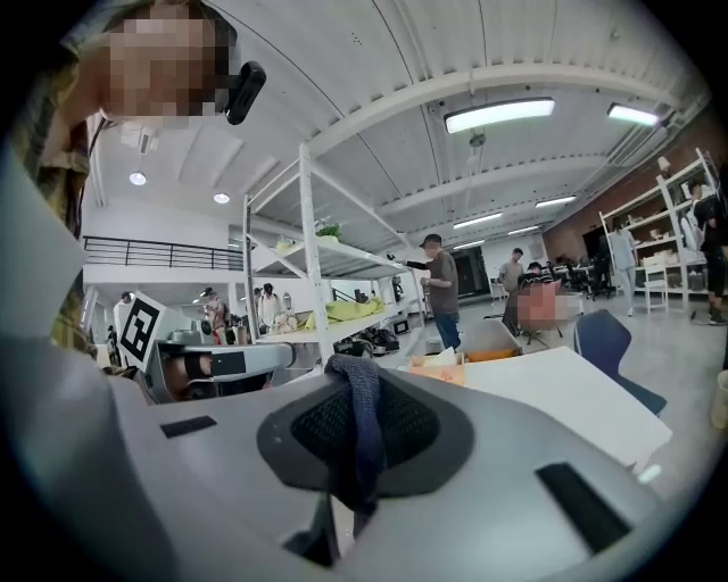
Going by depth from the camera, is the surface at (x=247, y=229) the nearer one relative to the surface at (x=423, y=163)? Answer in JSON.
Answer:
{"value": true}
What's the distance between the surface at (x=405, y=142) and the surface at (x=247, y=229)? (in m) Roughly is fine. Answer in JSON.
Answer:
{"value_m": 2.0}
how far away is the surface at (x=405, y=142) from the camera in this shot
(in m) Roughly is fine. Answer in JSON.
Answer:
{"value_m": 1.8}
